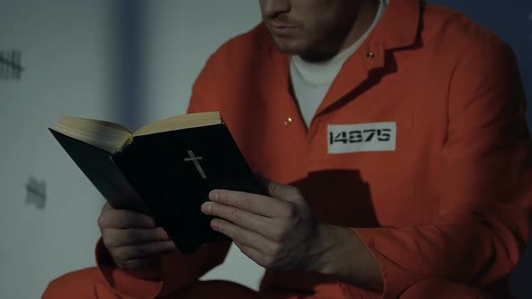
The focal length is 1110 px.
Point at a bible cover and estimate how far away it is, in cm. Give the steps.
Location: (169, 177)
Opposite edges: (59, 141), (266, 192)
Size in the image = sqrt((266 - 59)^2 + (192 - 141)^2) = 213 px
Actual size ≈ 26.8 cm
Depth = focal length * actual size / size in the image = 1110 * 26.8 / 213 = 139.7 cm
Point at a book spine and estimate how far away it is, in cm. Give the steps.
Location: (155, 197)
Opposite edges: (122, 149), (193, 251)
Size in the image = sqrt((193 - 122)^2 + (251 - 149)^2) = 124 px
Actual size ≈ 16.0 cm
Depth = focal length * actual size / size in the image = 1110 * 16.0 / 124 = 143.2 cm
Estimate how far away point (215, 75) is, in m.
1.91
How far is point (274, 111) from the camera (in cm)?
177.3
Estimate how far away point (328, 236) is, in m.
1.43
